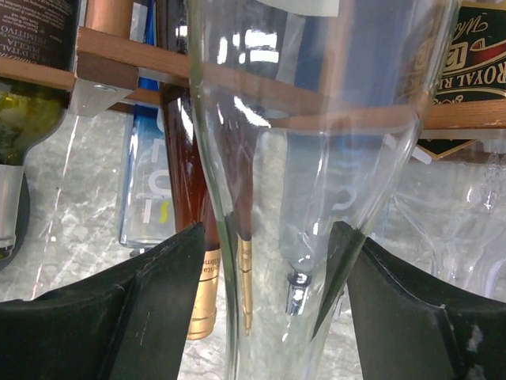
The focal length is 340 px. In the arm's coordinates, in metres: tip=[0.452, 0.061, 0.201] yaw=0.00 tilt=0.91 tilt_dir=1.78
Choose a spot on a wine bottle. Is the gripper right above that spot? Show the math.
Wine bottle: pixel (5, 112)
Going straight down, the gripper lands at: (272, 231)
Error right in the image ≈ -0.190 m
Error up in the image ≈ 0.070 m
Image right, in the arm's axes = (cos(yaw), sin(yaw)) = (cos(0.00), sin(0.00)) = (1.000, 0.000)
Image up, in the arm's axes = (-sin(yaw), cos(yaw)) = (0.000, 1.000)
Move = error right * image right + error up * image up = -0.190 * (1.000, 0.000) + 0.070 * (0.000, 1.000) = (-0.190, 0.070) m
New position = tip + move = (0.452, 0.061) + (-0.190, 0.070) = (0.262, 0.131) m
Distance to move = sqrt((-0.190)^2 + 0.070^2) = 0.202 m
Lined up (within 0.02 m)? 0.202 >= 0.02, so no
